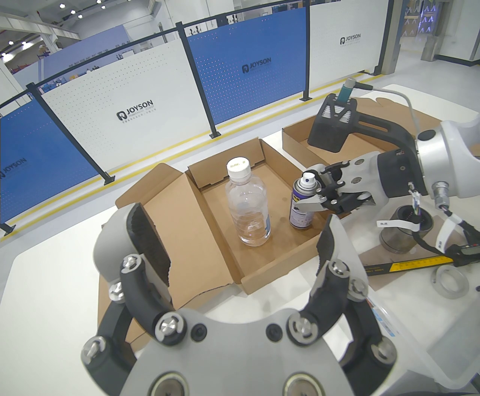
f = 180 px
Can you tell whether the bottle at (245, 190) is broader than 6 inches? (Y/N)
N
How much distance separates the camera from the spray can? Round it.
11 inches
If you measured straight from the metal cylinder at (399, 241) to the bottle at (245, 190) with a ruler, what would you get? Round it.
10 inches
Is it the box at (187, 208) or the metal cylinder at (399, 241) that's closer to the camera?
The metal cylinder
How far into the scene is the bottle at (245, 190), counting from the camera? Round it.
10 inches
